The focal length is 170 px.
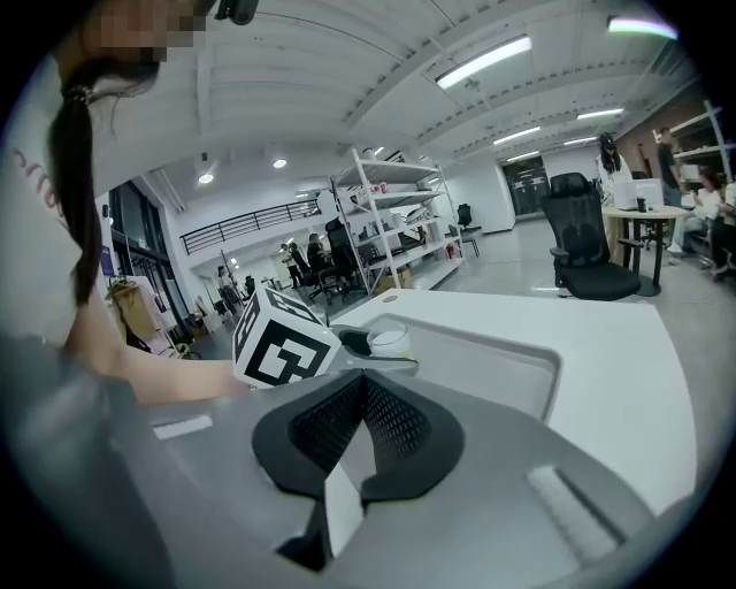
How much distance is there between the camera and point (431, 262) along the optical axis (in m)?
2.612

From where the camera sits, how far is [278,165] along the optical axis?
433.6 centimetres

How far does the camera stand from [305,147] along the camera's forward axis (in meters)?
4.073

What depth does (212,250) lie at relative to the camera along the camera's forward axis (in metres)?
4.148

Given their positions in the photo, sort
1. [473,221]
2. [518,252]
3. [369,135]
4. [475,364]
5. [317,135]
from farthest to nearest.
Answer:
[473,221] → [518,252] → [369,135] → [317,135] → [475,364]

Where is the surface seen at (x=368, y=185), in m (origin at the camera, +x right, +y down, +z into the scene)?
(0.002, -0.836, 1.261)

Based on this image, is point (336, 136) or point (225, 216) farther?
point (225, 216)

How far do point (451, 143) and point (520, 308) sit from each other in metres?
4.176

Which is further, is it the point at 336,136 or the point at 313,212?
the point at 313,212

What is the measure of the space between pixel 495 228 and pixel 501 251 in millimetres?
2003

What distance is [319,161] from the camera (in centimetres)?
495.8

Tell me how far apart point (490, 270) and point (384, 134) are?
2374 millimetres

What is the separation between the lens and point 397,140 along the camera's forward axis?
2.116 meters

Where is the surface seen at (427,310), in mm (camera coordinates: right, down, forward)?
(116, 38, 331)

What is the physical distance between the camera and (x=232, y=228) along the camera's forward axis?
14.622ft

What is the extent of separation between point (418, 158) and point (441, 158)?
1.314 m

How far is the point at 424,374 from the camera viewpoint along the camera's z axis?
0.570ft
